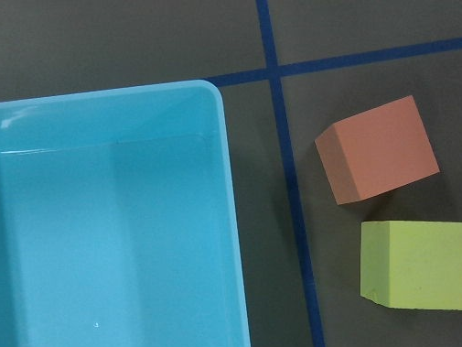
To grasp the orange cube, what opening width is needed?
(A) 0.173m (B) 0.080m
(B)
